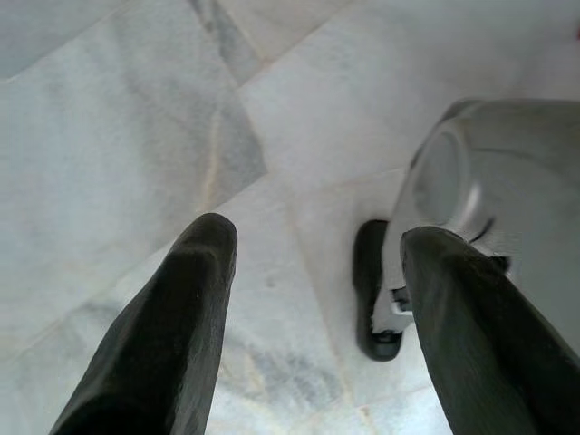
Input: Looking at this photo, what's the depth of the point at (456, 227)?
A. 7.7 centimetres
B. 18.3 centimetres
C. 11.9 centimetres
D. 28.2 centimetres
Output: B. 18.3 centimetres
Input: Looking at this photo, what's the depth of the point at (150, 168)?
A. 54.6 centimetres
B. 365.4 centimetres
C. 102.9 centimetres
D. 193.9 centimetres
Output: A. 54.6 centimetres
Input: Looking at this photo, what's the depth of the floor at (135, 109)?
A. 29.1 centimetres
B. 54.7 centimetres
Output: B. 54.7 centimetres
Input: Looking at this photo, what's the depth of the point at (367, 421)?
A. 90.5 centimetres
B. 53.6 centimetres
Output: B. 53.6 centimetres
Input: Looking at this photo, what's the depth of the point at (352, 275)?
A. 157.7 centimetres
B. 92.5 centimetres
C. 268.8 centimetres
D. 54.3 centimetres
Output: D. 54.3 centimetres
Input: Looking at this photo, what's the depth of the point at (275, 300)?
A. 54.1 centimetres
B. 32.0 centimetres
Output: A. 54.1 centimetres
